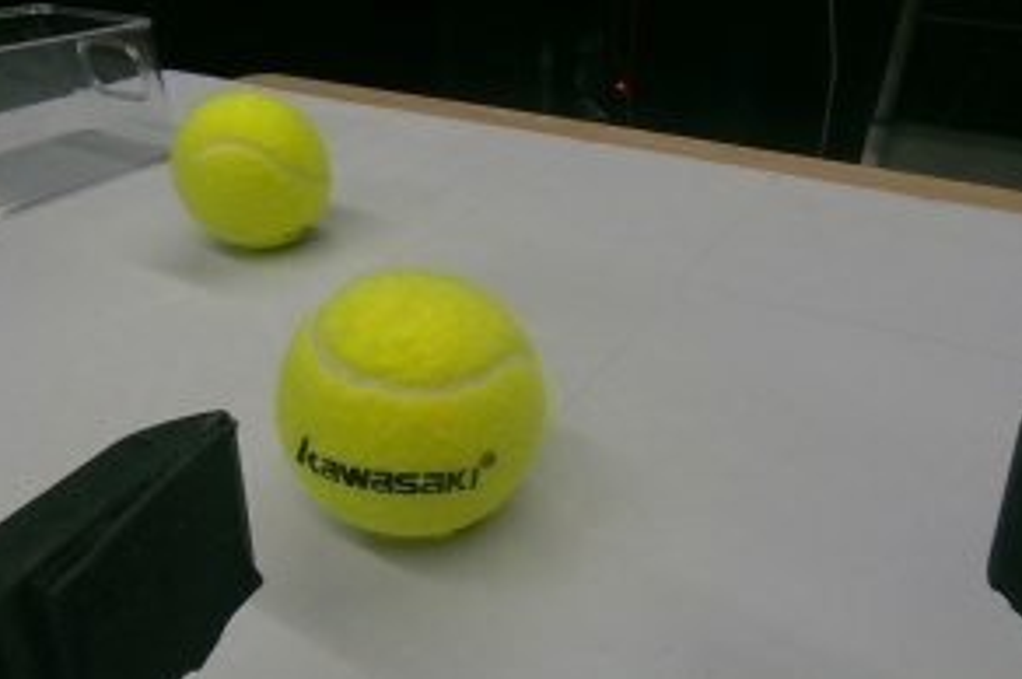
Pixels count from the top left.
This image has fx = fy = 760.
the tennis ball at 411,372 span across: 6.2 cm
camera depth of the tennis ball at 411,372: 16.6 cm
